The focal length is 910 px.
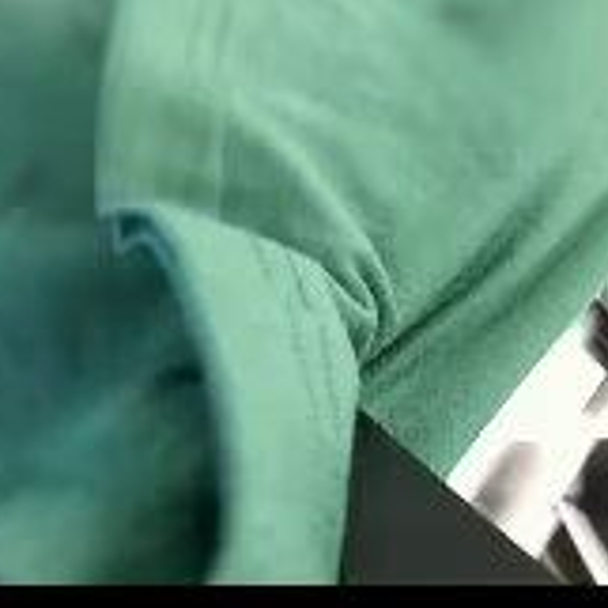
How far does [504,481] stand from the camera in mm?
756

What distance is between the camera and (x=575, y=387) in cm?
84.3

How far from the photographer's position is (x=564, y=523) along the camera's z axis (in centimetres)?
77.8

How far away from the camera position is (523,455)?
77.8 cm
